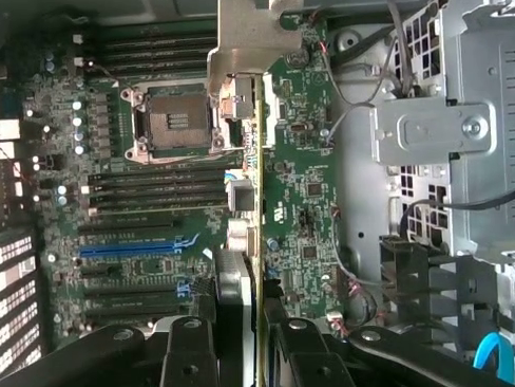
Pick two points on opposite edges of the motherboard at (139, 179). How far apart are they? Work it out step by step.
Actual size ≈ 28.9 cm
Edges: (27, 190), (334, 162)
Size in the image = sqrt((334 - 27)^2 + (190 - 162)^2) = 308 px
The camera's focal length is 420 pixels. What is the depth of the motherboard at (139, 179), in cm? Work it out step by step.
Distance = focal length * actual size / size in the image = 420 * 28.9 / 308 = 39.4 cm
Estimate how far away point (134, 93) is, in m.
0.383
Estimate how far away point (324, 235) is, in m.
0.391
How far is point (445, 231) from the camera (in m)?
0.318
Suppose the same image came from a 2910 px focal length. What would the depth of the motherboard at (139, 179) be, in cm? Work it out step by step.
Distance = focal length * actual size / size in the image = 2910 * 28.9 / 308 = 273.0 cm
